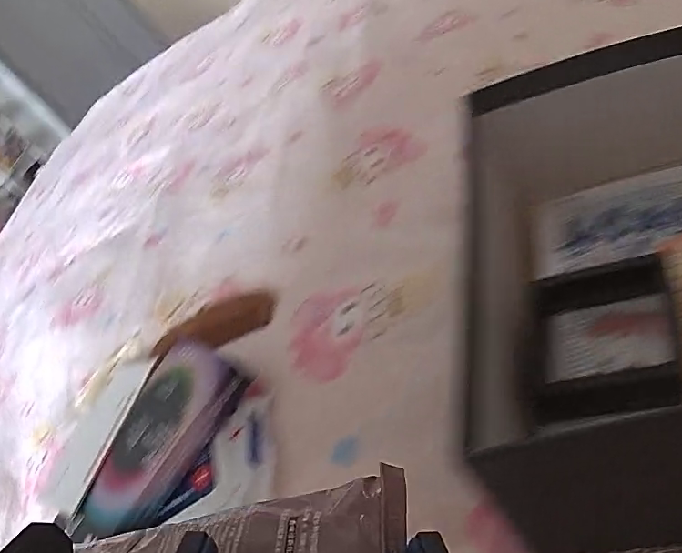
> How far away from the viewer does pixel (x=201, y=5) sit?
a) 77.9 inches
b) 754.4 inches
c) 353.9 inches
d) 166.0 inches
a)
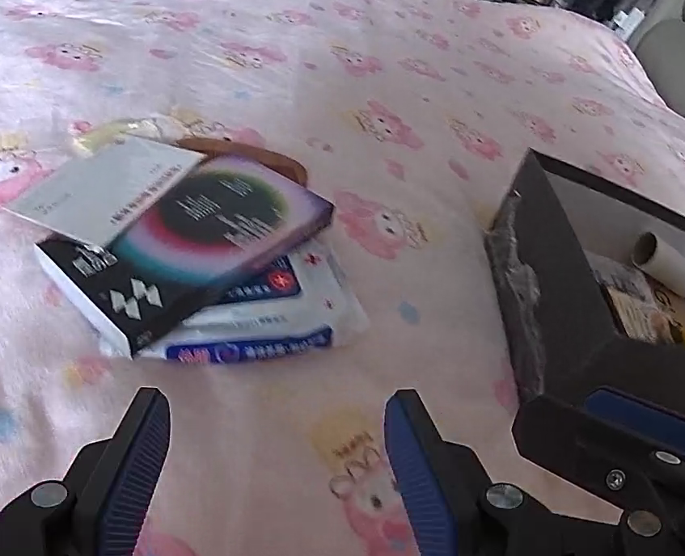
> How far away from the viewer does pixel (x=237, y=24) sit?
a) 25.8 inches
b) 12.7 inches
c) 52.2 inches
a)
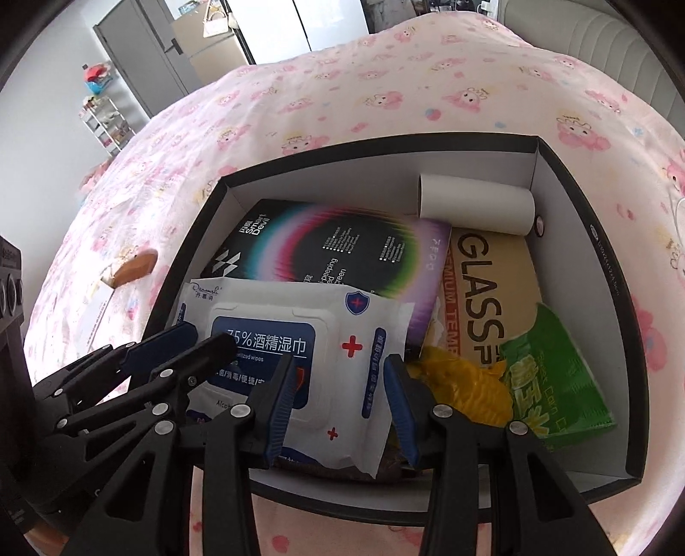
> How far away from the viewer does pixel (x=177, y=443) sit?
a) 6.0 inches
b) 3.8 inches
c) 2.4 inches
c)
